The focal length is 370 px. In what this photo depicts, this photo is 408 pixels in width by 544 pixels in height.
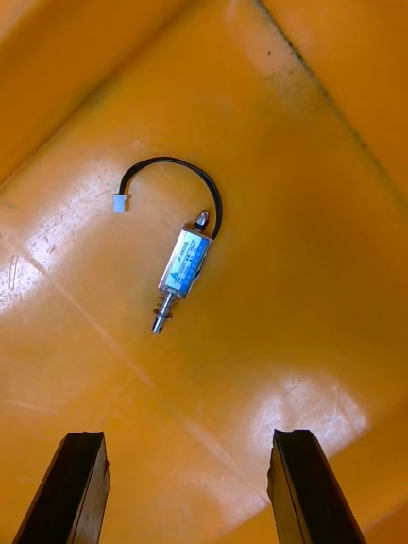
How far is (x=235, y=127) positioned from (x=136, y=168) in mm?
49

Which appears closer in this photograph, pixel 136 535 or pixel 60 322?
pixel 60 322

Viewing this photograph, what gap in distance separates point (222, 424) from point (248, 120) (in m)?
0.153

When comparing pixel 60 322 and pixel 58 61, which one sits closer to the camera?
pixel 58 61

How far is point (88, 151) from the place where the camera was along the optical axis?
16.7cm

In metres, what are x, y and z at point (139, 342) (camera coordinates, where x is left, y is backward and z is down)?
(0.033, -0.187, 0.035)

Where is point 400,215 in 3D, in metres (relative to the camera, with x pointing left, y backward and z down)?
(-0.094, -0.179, -0.027)

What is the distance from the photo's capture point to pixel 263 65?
0.534 feet

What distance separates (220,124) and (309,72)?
45 millimetres

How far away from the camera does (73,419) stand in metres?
0.194

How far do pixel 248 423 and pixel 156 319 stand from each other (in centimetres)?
7.8

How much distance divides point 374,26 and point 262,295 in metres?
0.114

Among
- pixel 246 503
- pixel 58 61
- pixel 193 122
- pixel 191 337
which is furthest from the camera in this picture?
pixel 246 503

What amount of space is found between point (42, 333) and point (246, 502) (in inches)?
5.75

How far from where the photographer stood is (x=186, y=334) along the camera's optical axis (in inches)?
7.35

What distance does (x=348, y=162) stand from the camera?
17.3 centimetres

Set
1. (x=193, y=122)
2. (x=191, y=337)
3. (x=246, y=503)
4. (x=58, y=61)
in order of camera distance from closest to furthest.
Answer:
(x=58, y=61) < (x=193, y=122) < (x=191, y=337) < (x=246, y=503)

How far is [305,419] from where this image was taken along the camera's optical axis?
19.9cm

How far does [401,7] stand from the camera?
107 mm

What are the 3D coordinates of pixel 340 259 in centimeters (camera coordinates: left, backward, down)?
(-6.6, -18.2, -0.6)

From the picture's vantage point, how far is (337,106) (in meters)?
0.167

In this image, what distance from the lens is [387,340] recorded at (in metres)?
0.192
